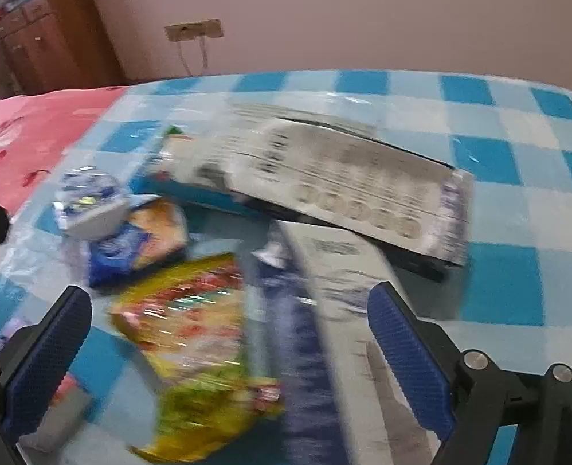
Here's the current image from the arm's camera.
point (403, 39) camera distance ... 46 inches
estimated 3D distance, point (214, 425) to point (164, 402) ... 1 inch
closest to lens, the yellow wrapper at pixel (195, 338) or the blue-white carton at pixel (333, 351) ... The blue-white carton
point (464, 36) distance from lens ... 41 inches
closer to camera (point (164, 402) vs point (155, 390)) ... Point (164, 402)
